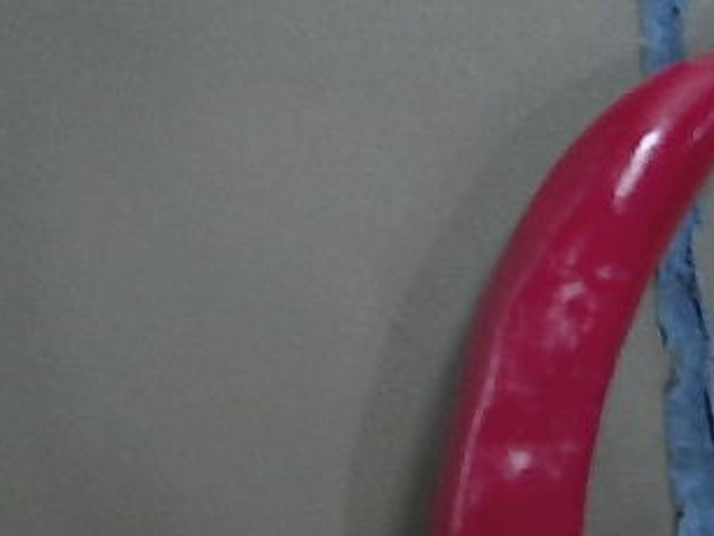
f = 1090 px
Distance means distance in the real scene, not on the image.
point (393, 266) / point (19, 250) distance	57 mm
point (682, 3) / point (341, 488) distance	96 mm
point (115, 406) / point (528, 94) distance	81 mm
